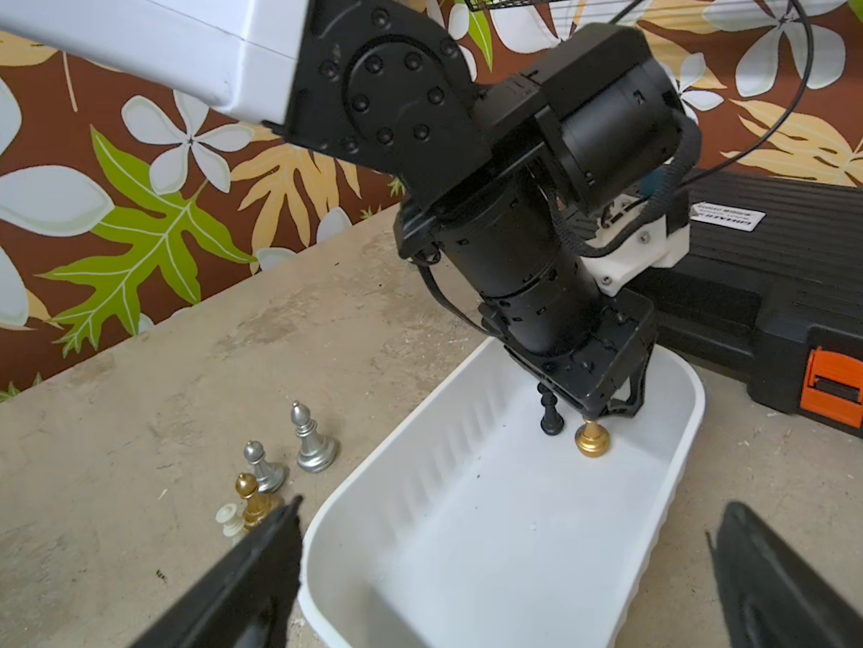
Would you need to slide right to line up with the silver pawn at <318, 449>?

No.

Please give the three-axis offset from the jaws to the white storage box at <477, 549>. [cm] Reply in plain English.

Shift 1.9 centimetres to the left, 20.3 centimetres down and 13.3 centimetres forward.

If the hand keeps moving straight where it points, how far until the fingertips are level with the silver pawn at <318, 449>? [cm] Reply in plain English.

Around 21.0 centimetres to go.

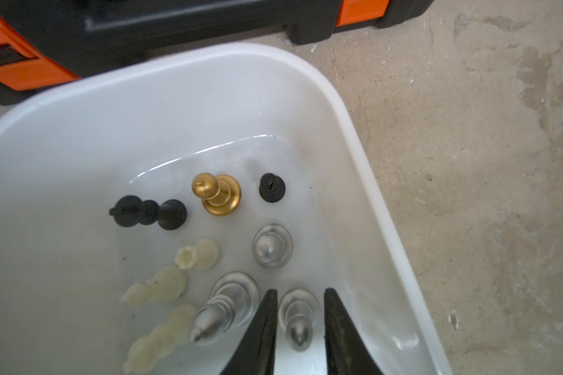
Would you need to slide right to line up with the gold pawn?

No.

If the hand keeps moving straight where it points, how far until the fingertips are level with the gold pawn? [cm] Reply in plain English.

Around 5.3 centimetres to go.

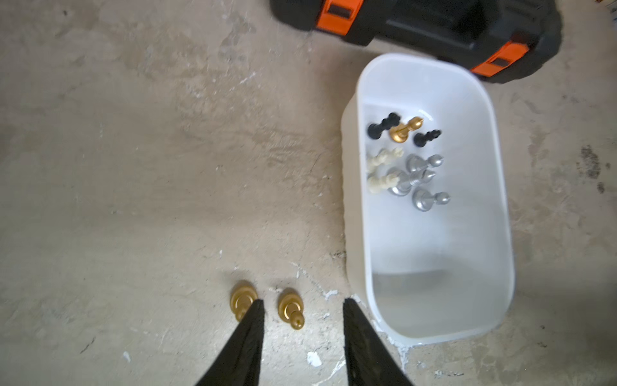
Would you need to slide right to line up with the silver pawn at <423, 198>?

Yes.

If the hand keeps moving straight where it points, how far until the fingertips are level with the silver pawn at <423, 198>? [cm] Reply in plain English.

Around 16.6 centimetres to go.

